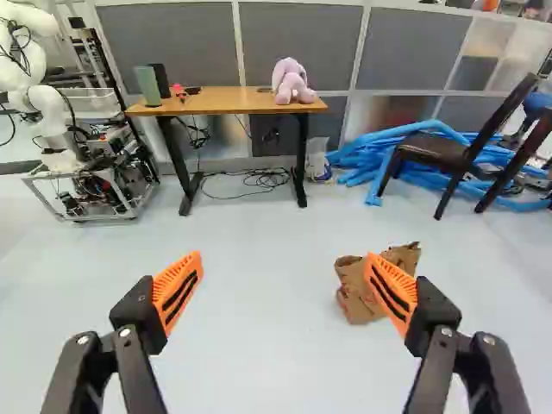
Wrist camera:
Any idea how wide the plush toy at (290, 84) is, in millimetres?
199 millimetres
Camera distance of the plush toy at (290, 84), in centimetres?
111.4 centimetres
